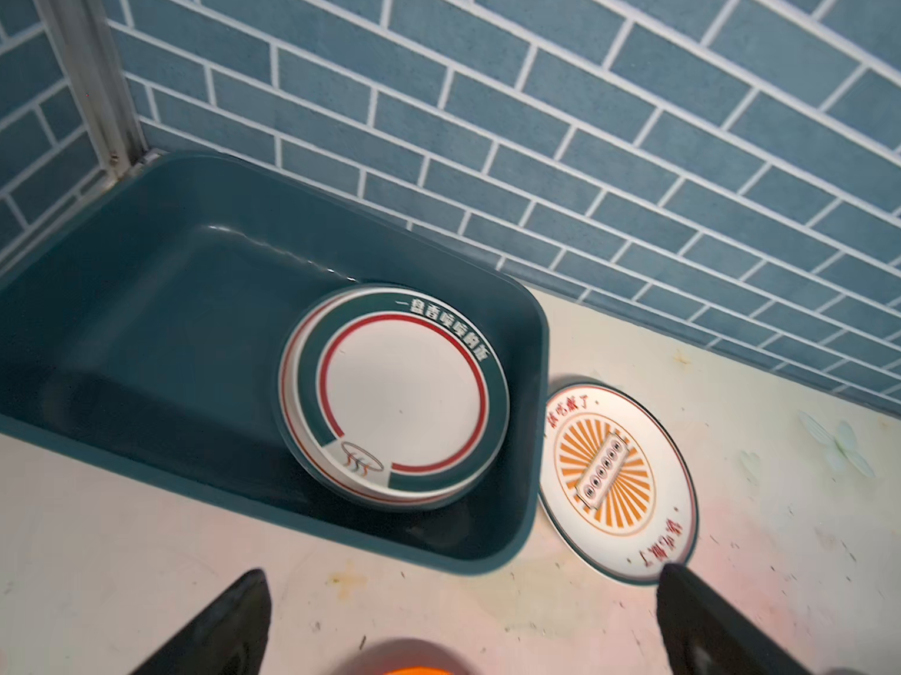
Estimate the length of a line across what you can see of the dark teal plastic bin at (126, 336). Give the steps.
Physical span ≈ 35.4 cm
Edges: (21, 264), (542, 438)
Apparent span = √((542 - 21)² + (438 - 264)²) = 549 px
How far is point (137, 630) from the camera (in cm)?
22.9
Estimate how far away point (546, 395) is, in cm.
32.1
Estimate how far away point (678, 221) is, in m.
0.442
